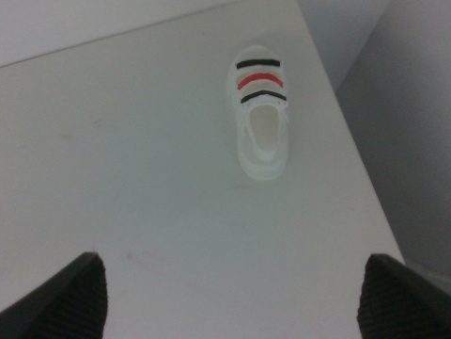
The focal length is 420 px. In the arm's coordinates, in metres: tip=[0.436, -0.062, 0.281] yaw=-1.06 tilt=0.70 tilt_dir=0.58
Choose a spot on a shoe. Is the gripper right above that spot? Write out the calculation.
Shoe: pixel (262, 117)
Going straight down, the gripper lands at: (235, 312)
Offset right in the picture ~ 0.028 m
Offset up in the picture ~ 0.176 m
Picture right, in the arm's axes = (cos(yaw), sin(yaw)) = (cos(-1.06), sin(-1.06)) = (0.489, -0.872)
Picture up, in the arm's axes = (-sin(yaw), cos(yaw)) = (0.872, 0.489)
Move = offset right * picture right + offset up * picture up = 0.028 * (0.489, -0.872) + 0.176 * (0.872, 0.489) = (0.167, 0.062) m
New position = tip + move = (0.436, -0.062) + (0.167, 0.062) = (0.603, 0.000) m
Distance to move = sqrt(0.167**2 + 0.062**2) = 0.178 m
Lined up (within 0.02 m)? 0.178 >= 0.02, so no
